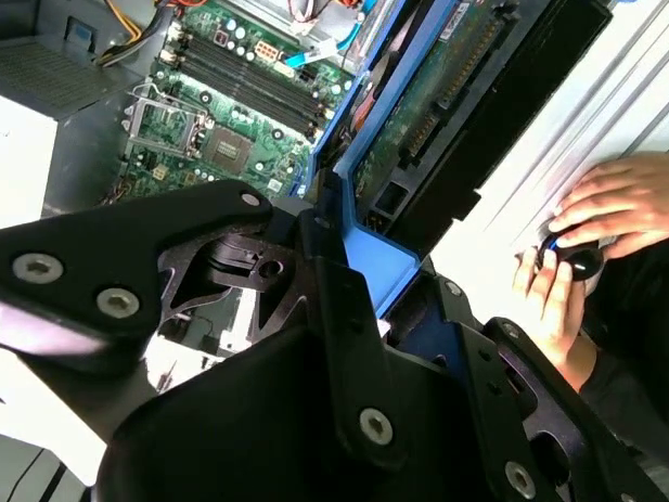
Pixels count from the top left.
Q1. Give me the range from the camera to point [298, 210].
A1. Roughly 127 millimetres.

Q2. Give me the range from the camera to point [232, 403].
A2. Roughly 66 millimetres.

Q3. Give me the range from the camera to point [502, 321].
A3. Roughly 126 millimetres.

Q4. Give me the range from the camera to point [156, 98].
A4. Roughly 392 millimetres.

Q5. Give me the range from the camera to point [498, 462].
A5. Roughly 72 millimetres.

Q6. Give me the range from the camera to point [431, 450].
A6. Roughly 74 millimetres.

